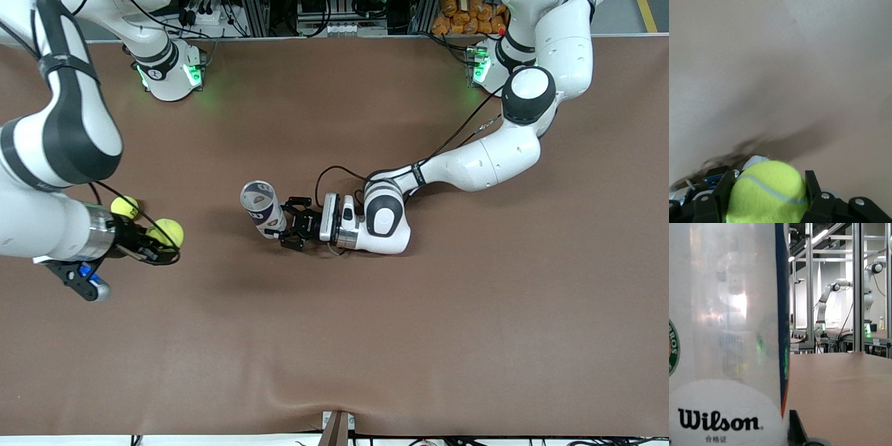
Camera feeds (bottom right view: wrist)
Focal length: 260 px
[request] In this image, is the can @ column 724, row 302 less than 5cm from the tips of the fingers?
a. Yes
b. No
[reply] b. No
